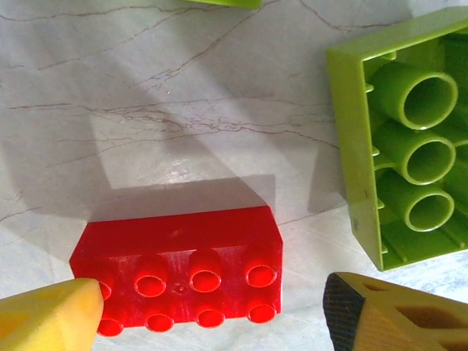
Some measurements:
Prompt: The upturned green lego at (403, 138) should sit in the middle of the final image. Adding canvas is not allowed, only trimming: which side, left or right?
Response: Left.

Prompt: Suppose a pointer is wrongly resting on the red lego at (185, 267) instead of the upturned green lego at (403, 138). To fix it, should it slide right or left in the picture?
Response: Right.

